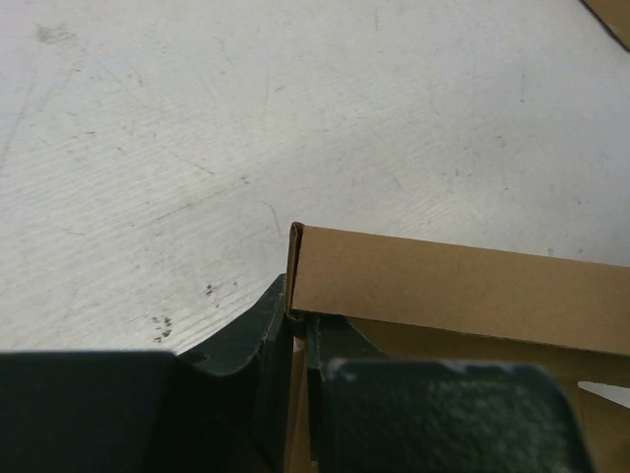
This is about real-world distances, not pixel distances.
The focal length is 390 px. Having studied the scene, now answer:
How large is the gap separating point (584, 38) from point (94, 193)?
31.5cm

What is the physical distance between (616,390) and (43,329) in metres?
0.27

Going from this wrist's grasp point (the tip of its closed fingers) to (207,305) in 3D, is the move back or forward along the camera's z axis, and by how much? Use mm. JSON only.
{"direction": "forward", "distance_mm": 26}

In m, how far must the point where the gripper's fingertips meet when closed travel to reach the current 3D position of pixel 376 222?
0.07

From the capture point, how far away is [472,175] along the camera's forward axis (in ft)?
0.70

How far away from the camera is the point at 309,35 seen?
0.23 meters

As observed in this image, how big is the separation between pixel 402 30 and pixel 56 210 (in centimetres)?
21.9

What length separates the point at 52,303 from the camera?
168 mm

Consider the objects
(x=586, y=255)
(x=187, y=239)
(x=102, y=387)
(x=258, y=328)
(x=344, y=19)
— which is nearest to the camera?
(x=102, y=387)

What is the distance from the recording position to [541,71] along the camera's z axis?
242mm

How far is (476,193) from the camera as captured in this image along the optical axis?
21.0 centimetres

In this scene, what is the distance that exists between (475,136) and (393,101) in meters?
0.05

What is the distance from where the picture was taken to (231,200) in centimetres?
19.2

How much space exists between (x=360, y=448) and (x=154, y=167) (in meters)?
0.19

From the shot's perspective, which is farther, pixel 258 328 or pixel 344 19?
pixel 344 19

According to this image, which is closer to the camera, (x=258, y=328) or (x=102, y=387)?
(x=102, y=387)

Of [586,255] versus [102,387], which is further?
[586,255]

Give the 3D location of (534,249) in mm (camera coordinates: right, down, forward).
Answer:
(117, 5, 204)

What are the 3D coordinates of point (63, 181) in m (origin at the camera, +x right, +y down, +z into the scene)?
(-0.120, -0.029, 0.185)

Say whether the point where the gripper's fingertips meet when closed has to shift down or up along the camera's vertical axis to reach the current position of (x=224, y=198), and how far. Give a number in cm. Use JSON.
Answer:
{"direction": "up", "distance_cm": 3.8}

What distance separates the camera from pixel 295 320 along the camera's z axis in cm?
11.0

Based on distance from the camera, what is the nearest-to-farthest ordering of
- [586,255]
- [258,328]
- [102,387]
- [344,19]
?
1. [102,387]
2. [258,328]
3. [586,255]
4. [344,19]

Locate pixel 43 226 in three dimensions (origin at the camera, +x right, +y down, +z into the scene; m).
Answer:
(-0.125, -0.007, 0.178)

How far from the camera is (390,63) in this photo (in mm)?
230

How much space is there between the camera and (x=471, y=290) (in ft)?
0.34

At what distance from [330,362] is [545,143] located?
21.9 cm

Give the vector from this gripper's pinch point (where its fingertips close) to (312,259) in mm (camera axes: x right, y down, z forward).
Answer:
(5, -12, -45)
